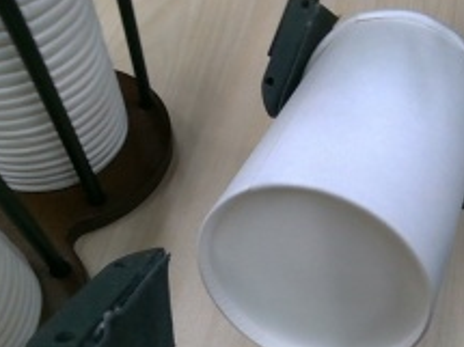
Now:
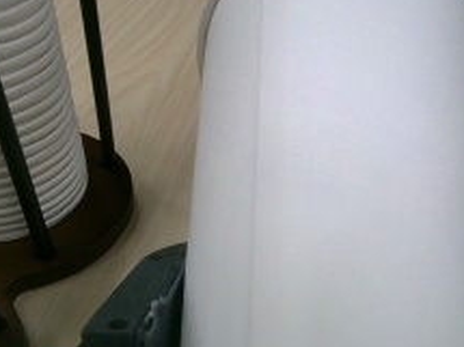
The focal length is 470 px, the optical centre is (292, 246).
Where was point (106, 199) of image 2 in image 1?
[147, 141]
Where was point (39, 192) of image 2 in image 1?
[84, 142]
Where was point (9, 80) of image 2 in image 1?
[42, 39]
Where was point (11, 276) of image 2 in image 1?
[69, 223]
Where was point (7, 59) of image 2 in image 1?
[37, 18]
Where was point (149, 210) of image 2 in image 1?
[189, 148]
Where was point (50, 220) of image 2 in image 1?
[97, 167]
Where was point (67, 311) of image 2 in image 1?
[122, 253]
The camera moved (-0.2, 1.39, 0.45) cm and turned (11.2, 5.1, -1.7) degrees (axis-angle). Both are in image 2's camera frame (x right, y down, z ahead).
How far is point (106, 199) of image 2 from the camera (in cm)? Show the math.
Same point in image 1: (147, 141)
Lens distortion: small
Corrected for the turn = (147, 141) rotated by (-11.2, -5.1, 1.7) degrees = (106, 228)
Disparity in y = 228 - 199 = 29 px
Pixels from centre = 228 - 246 = -18 px
Depth = (focal length * move down - pixels from centre * move ahead) / disparity = (470 * 1.39 - (-18) * 0.45) / 29 = (653.3 - (-8.1)) / 29 = 661.4 / 29 = 22.8 cm
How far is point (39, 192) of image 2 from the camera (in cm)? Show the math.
Same point in image 1: (84, 142)
Lens distortion: small
Corrected for the turn = (84, 142) rotated by (-11.2, -5.1, 1.7) degrees = (40, 226)
Disparity in y = 226 - 192 = 34 px
Pixels from centre = 226 - 246 = -20 px
Depth = (focal length * move down - pixels from centre * move ahead) / disparity = (470 * 1.39 - (-20) * 0.45) / 34 = (653.3 - (-9)) / 34 = 662.3 / 34 = 19.5 cm
